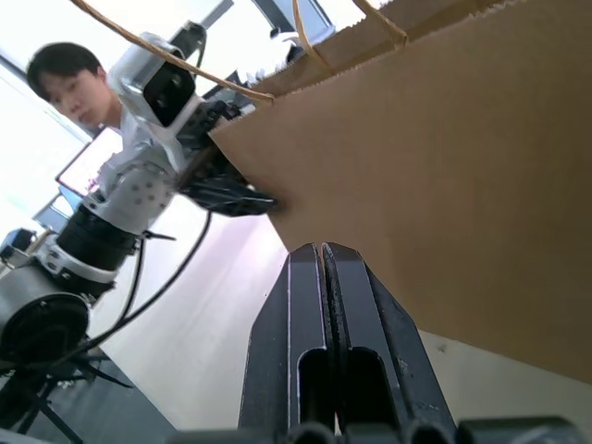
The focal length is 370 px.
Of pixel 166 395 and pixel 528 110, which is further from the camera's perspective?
pixel 166 395

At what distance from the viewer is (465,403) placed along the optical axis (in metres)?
0.174

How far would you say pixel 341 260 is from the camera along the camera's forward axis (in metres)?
0.080

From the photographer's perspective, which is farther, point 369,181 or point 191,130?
point 191,130

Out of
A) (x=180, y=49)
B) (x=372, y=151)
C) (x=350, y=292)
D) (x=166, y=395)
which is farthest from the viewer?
(x=166, y=395)

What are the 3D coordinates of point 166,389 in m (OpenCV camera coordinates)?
(-0.113, 0.153, 0.331)

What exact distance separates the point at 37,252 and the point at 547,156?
34.8cm

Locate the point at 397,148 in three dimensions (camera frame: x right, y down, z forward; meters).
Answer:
(0.036, -0.025, 0.123)

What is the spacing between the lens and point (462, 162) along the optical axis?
110 millimetres

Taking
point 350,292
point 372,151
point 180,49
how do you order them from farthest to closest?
point 180,49, point 372,151, point 350,292

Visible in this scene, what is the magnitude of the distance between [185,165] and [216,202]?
42mm

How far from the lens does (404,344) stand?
2.49 inches

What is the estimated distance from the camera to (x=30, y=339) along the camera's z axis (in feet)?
0.894

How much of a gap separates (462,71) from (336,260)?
0.061 m

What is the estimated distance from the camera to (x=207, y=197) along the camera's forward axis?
0.237 m

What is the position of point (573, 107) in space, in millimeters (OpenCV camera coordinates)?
(66, -27, 84)

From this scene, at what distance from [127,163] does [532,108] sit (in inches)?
10.72

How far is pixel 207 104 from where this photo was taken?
0.801 ft

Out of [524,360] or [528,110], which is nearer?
[528,110]

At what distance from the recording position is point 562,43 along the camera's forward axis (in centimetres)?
7.8

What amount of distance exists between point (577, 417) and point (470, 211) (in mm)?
103

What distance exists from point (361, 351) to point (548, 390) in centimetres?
14.8

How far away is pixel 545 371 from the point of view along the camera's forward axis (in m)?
0.162
